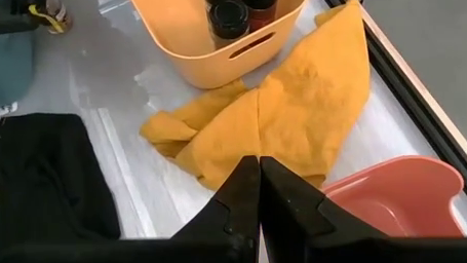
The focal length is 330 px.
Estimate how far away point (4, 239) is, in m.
0.375
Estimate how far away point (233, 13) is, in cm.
36.7
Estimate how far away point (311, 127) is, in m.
0.390
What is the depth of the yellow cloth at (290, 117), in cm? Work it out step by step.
Real size ≈ 25.6 cm
Endpoints: (195, 175), (369, 70)
Apparent size = √((369 - 195)² + (175 - 70)²) = 203 px
Distance = focal length · real size / apparent size = 330 · 25.6 / 203 = 41.6 cm
